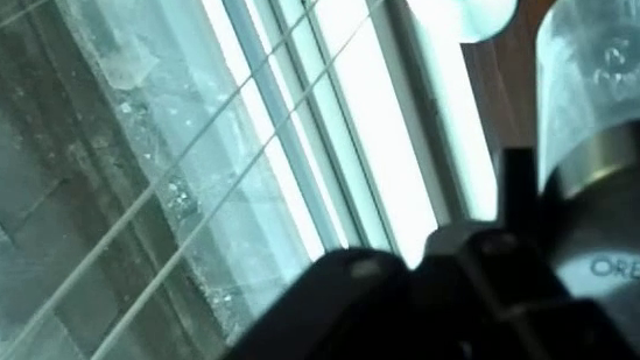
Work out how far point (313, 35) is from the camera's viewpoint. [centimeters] It's 49.9 centimeters away.
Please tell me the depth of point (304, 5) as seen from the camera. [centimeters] It's roughly 49.0 centimeters from the lens.
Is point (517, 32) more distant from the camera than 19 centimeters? Yep
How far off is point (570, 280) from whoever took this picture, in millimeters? Depth: 143 millimeters.
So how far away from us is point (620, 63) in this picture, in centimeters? Point (620, 63) sits about 16.2 centimeters away.
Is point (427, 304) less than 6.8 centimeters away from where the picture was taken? Nope
